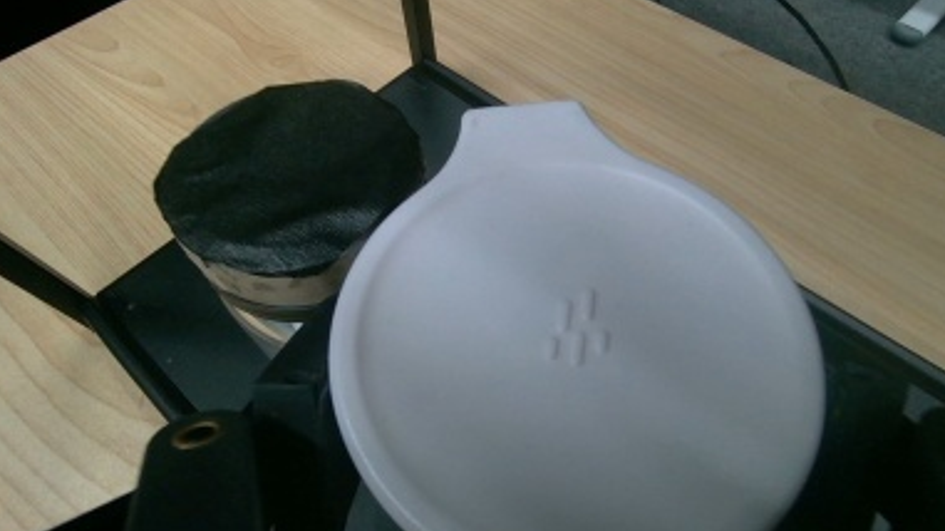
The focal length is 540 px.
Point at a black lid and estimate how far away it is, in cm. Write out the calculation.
Position in the image: (288, 174)
Edges: (195, 253), (380, 98)
Size in the image = √((380 − 195)² + (253 − 98)²) = 241 px
Real size ≈ 5.3 cm
Depth = focal length × real size ÷ size in the image = 540 × 5.3 ÷ 241 = 11.9 cm
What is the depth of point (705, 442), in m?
0.05
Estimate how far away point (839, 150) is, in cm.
27.6
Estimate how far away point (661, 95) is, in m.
0.30
